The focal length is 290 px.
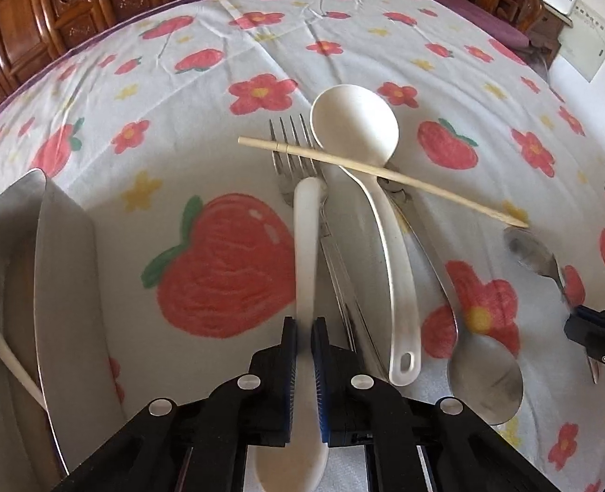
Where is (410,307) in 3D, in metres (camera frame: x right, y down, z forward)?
(0.046, 0.026, 0.114)

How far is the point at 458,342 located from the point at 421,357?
22 millimetres

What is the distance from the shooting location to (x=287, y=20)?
26.8 cm

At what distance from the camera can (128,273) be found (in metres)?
0.140

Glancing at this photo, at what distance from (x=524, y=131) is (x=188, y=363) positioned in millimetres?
324

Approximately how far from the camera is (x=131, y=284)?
137 mm

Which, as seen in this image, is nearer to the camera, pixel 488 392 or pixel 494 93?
pixel 488 392

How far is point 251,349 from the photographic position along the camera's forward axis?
12.6 centimetres

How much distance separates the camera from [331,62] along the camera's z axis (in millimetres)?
221

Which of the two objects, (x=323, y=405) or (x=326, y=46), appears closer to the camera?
(x=323, y=405)

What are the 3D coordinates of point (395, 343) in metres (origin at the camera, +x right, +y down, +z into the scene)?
(0.040, 0.041, 0.113)

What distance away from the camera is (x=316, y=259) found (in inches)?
5.62

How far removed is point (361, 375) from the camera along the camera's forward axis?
3.18 inches

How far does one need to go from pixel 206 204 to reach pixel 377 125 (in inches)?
4.52

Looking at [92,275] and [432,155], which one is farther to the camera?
[432,155]

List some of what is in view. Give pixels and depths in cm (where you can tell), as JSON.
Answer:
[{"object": "large steel spoon", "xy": [485, 379], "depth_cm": 10.4}, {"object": "white ladle", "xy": [354, 134], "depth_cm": 16.6}, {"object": "white utensil", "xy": [19, 370]}, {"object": "desk", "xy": [352, 31], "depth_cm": 25.5}, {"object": "fork", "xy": [286, 182], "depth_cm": 16.3}, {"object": "cream plastic spoon", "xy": [305, 265], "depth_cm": 14.1}]

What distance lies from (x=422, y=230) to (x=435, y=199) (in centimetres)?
2.5

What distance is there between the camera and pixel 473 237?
0.492 feet
